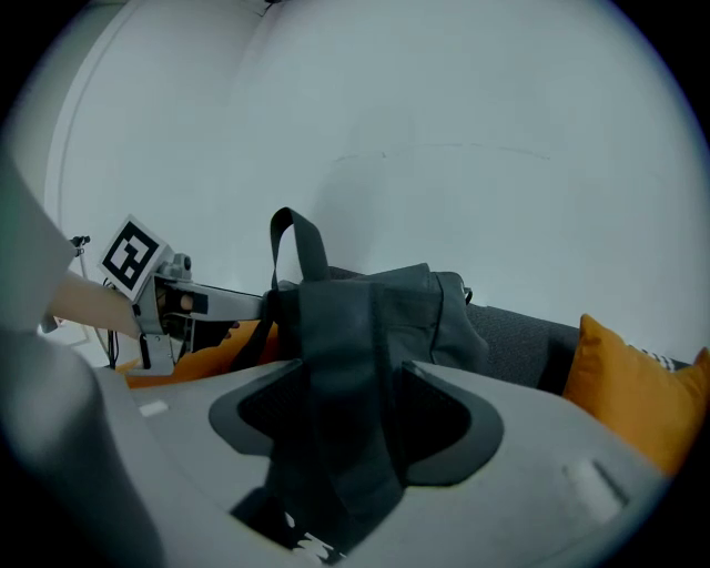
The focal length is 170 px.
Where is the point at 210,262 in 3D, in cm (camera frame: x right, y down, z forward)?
(-79.1, -11.4, 75.3)

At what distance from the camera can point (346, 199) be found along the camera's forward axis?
0.389 metres

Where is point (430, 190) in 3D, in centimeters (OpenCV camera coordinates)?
(15.1, -18.3, 28.9)

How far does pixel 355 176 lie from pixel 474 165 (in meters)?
0.256

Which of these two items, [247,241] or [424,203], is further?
[247,241]

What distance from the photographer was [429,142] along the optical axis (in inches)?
10.24

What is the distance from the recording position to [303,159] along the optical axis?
16.60 inches

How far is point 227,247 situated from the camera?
2.409 feet

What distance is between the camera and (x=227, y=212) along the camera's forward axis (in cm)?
67.7

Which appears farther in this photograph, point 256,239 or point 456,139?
point 256,239

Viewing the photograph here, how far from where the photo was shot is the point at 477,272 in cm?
28.2

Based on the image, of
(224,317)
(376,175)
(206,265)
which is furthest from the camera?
(206,265)

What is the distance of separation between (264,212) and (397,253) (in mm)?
509

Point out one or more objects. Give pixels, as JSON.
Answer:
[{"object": "backpack strap", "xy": [333, 422]}]

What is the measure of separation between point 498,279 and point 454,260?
95 mm

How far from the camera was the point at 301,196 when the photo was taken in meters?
0.456

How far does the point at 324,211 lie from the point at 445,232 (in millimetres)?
304

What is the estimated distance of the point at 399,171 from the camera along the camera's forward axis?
1.010 feet
